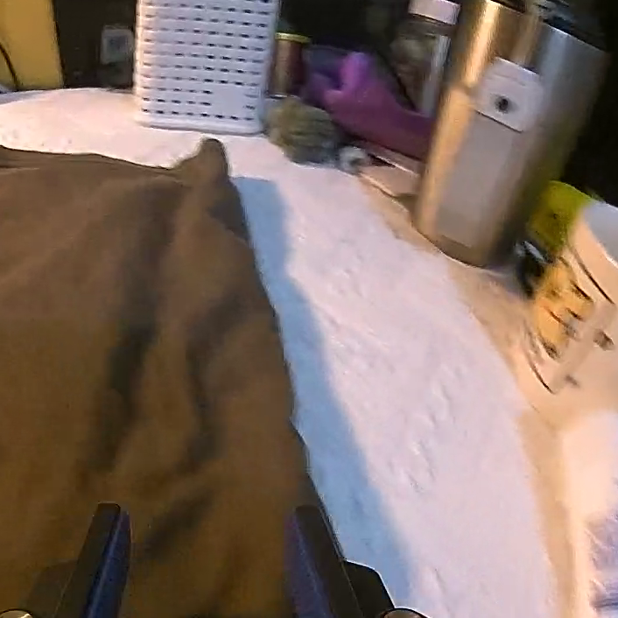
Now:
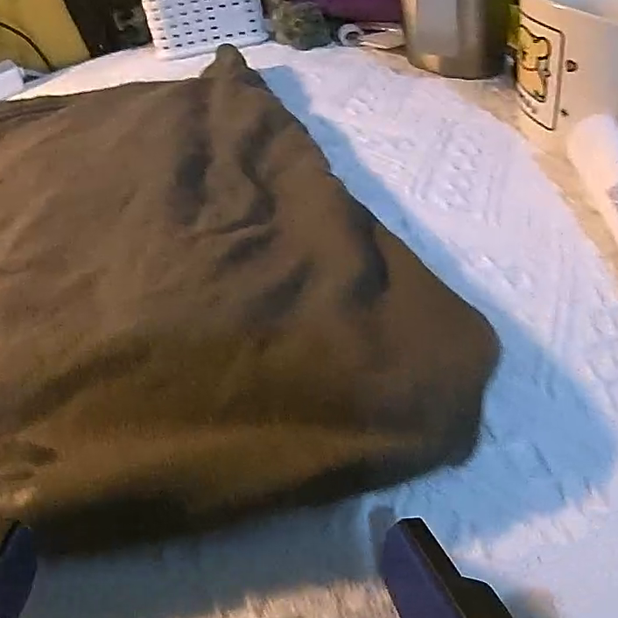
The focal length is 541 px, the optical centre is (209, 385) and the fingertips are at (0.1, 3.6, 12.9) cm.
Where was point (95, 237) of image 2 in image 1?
out of view
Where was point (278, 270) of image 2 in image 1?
[199, 583]
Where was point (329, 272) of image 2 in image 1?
[257, 602]
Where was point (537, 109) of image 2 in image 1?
[542, 361]
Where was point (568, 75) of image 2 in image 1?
[597, 350]
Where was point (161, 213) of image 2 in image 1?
[80, 420]
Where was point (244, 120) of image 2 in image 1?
[207, 283]
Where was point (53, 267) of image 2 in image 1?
out of view
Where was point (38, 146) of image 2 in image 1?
out of view
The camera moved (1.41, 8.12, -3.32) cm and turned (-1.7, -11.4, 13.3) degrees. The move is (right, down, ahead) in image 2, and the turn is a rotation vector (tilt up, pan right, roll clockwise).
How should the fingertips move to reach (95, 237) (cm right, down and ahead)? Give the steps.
In image 1: out of view, so can't triangulate
Depth by eye ~ 21.0 cm
Right of the camera ~ -4.6 cm
Down from the camera ~ -6.0 cm
From the fingertips = (right, down, depth) - fingertips = (-4.6, -6.0, 21.0) - (0.1, 3.6, 12.9) = (-4.7, -9.6, 8.1) cm
Would the fingertips close on that exact spot? no
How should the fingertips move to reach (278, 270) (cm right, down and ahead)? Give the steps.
In image 1: (199, 583)
Lens distortion: small
Corrected for the turn = (199, 583) rotated by (1.7, 11.4, -13.3) degrees = (351, 554)
Disparity in y = 554 - 270 = 284 px
Pixels from centre = 554 - 385 = 169 px
Depth = (focal length * move down - pixels from centre * move ahead) / disparity = (541 * 8.12 - 169 * (-3.32)) / 284 = (4392.92 - (-561.08)) / 284 = 4954 / 284 = 17.4 cm
Right of the camera = (x - centre x) * depth / focal length = (278 - 209) * 17.4 / 541 = 2.2 cm
Down from the camera = (y - centre y) * depth / focal length = (270 - 385) * 17.4 / 541 = -3.7 cm
From the fingertips = (right, down, depth) - fingertips = (2.2, -3.7, 17.4) - (0.1, 3.6, 12.9) = (2.1, -7.3, 4.5) cm
Would the fingertips close on that exact spot? no
